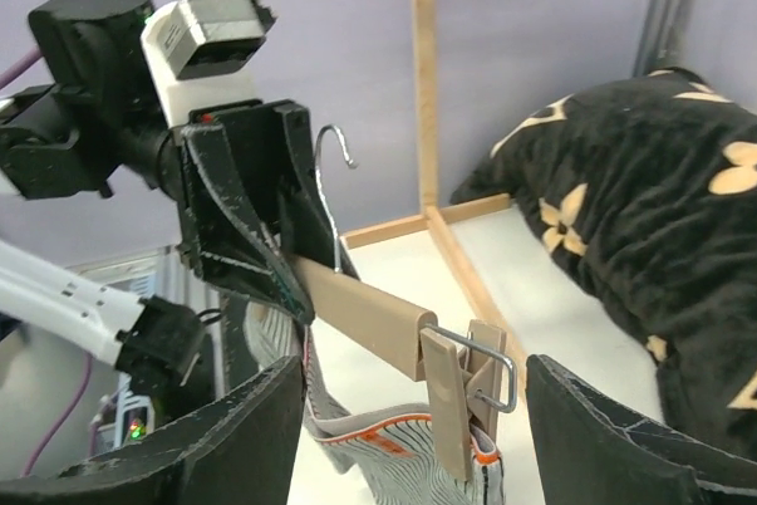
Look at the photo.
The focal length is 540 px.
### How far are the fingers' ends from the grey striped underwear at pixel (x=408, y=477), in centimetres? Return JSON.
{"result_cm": 12.6}

